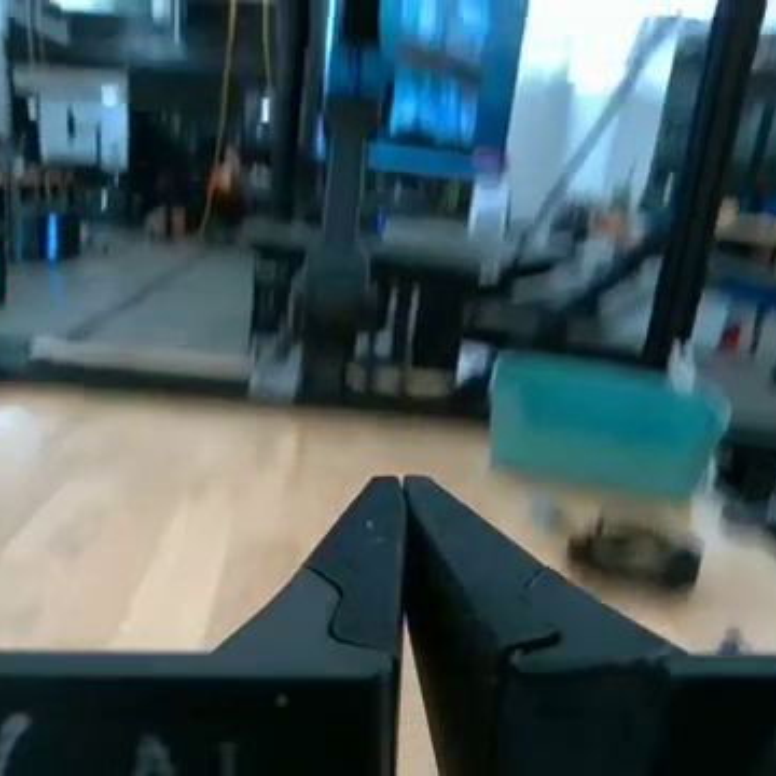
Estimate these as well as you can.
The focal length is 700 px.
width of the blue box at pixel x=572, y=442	0.188 meters.
